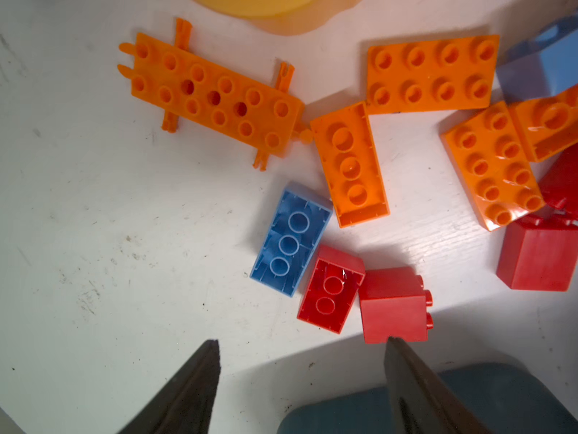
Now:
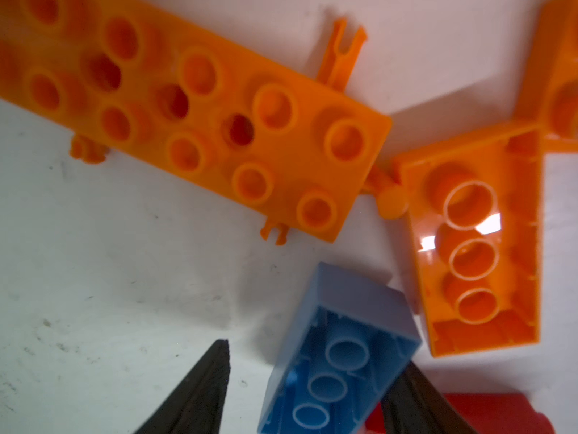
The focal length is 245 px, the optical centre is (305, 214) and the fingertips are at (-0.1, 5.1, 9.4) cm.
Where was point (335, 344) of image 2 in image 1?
[293, 215]
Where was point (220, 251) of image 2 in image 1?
[232, 180]
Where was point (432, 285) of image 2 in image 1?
[337, 188]
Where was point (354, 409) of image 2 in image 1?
[302, 259]
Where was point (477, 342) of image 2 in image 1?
[361, 217]
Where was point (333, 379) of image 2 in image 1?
[291, 239]
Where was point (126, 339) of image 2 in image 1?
[175, 247]
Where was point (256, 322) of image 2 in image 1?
[251, 226]
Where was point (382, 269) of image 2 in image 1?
[316, 185]
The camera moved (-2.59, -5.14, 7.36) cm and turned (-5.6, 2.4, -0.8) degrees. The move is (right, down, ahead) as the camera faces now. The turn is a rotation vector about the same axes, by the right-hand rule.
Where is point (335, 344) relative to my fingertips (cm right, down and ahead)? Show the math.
In image 1: (293, 215)
Lens distortion: small
Corrected for the turn = (293, 215) rotated by (5.6, -2.4, 0.8) degrees = (283, 191)
Disparity in y = 191 - 344 = -153 px
Pixels from centre = 191 - 214 = -23 px
Depth = (focal length * move down - pixels from centre * move ahead) / disparity = (245 * (-5.14) - (-23) * 7.36) / (-153) = (-1259.3 - (-169.28)) / (-153) = -1090.02 / (-153) = 7.1 cm
Right of the camera ~ 0.9 cm
Down from the camera ~ 3.5 cm
Offset = (right, down, depth) - fingertips = (0.9, 3.5, 7.1) - (-0.1, 5.1, 9.4) = (1.0, -1.6, -2.3) cm
Between the fingers? no
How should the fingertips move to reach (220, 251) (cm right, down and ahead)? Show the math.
In image 1: (232, 180)
Lens distortion: small
Corrected for the turn = (232, 180) rotated by (5.6, -2.4, 0.8) degrees = (220, 153)
Disparity in y = 153 - 251 = -98 px
Pixels from centre = 153 - 214 = -61 px
Depth = (focal length * move down - pixels from centre * move ahead) / disparity = (245 * (-5.14) - (-61) * 7.36) / (-98) = (-1259.3 - (-448.96)) / (-98) = -810.34 / (-98) = 8.3 cm
Right of the camera = (x - centre x) * depth / focal length = (220 - 305) * 8.3 / 245 = -2.9 cm
Down from the camera = (y - centre y) * depth / focal length = (251 - 214) * 8.3 / 245 = 1.3 cm
Offset = (right, down, depth) - fingertips = (-2.9, 1.3, 8.3) - (-0.1, 5.1, 9.4) = (-2.8, -3.8, -1.1) cm
Between the fingers? no
